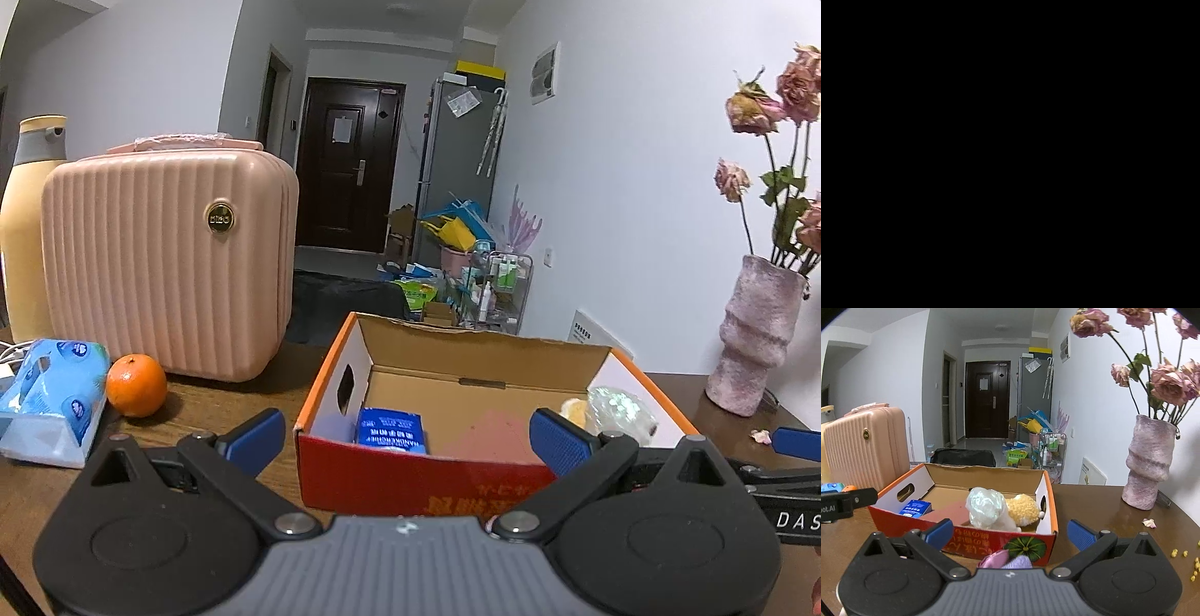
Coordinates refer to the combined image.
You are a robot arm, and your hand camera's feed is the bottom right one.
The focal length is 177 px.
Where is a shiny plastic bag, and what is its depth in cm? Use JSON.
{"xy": [984, 507], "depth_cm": 22.3}
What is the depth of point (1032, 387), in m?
2.545
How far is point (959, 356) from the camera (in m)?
3.369
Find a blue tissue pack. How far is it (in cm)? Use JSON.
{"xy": [916, 508], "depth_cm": 31.5}
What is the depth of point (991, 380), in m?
3.995
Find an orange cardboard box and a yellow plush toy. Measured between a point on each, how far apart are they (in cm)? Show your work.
Orange cardboard box: at (1048, 497), depth ≈ 30.4 cm
Yellow plush toy: at (1022, 509), depth ≈ 29.6 cm
Offset across the image ≈ 5.0 cm
Depth offset = 30.4 - 29.6 = 0.8 cm
Distance = √(offset across the image² + depth offset²) = √(5.0² + 0.8²) = 5.1 cm
